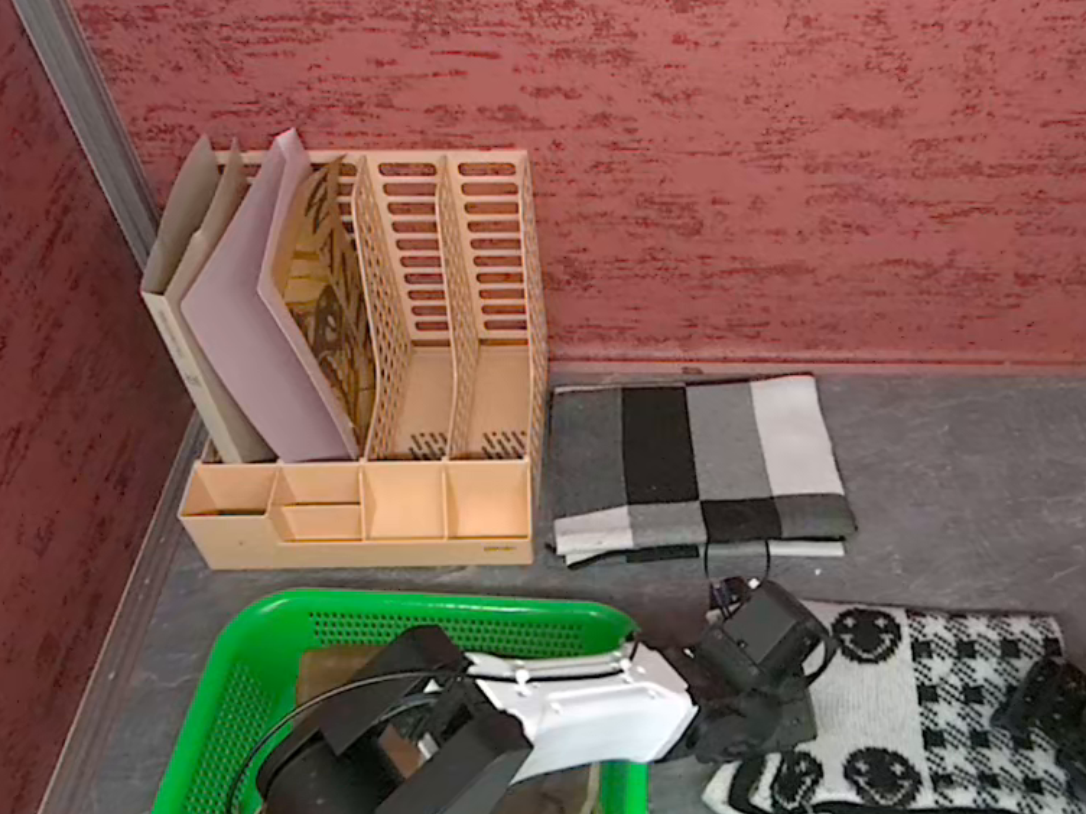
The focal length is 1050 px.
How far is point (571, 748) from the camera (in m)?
0.59
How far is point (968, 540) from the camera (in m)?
1.09
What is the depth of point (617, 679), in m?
0.63
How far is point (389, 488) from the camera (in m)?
1.02
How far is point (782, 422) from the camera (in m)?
1.15
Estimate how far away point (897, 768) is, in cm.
87.8
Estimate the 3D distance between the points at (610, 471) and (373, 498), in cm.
24.5
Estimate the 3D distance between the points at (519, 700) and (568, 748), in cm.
5.5
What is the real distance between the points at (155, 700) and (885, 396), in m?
0.83
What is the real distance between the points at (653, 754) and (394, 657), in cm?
20.3
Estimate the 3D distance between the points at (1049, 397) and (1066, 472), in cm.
11.4
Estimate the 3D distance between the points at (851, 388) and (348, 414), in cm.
56.9
